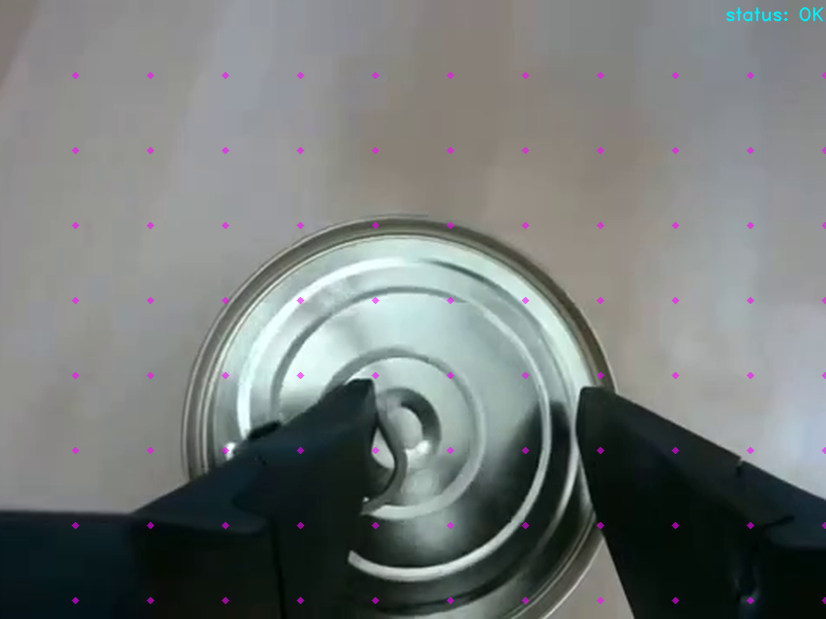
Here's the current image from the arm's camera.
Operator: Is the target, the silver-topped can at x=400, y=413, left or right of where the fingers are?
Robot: left
